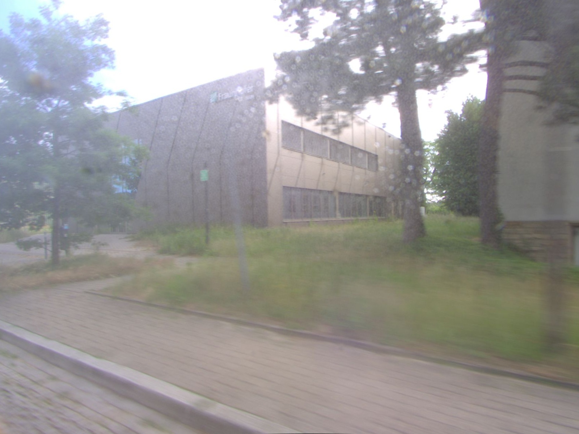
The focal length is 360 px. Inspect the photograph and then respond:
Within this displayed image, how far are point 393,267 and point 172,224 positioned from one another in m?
18.1

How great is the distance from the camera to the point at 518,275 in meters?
6.21

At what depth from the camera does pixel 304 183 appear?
2472cm

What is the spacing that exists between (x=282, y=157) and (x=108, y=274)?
1507 cm

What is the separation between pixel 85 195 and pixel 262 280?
6641mm

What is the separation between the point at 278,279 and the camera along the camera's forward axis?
5615 millimetres

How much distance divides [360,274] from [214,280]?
2.45m

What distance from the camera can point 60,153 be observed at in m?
9.76

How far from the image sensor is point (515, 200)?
14.0m

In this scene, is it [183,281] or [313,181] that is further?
[313,181]

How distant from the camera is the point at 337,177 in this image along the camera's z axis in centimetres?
2881

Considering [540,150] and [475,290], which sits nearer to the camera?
[475,290]

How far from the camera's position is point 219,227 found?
19923 millimetres

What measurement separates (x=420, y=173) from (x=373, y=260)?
4765 millimetres

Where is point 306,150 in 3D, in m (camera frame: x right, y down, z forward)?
(1.25, -4.54, 25.27)

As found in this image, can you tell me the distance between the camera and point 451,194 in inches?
1734

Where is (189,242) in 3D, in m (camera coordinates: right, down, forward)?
(-3.91, 0.96, 14.17)

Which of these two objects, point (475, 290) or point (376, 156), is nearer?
point (475, 290)

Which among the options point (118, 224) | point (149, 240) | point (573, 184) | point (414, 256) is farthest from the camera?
point (149, 240)

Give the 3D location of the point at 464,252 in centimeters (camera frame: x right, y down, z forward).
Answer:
(457, 90, 903)

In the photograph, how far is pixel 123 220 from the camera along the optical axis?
1111cm

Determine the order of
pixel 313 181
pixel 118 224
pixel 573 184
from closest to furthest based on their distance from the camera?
pixel 118 224
pixel 573 184
pixel 313 181

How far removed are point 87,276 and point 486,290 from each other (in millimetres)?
8509
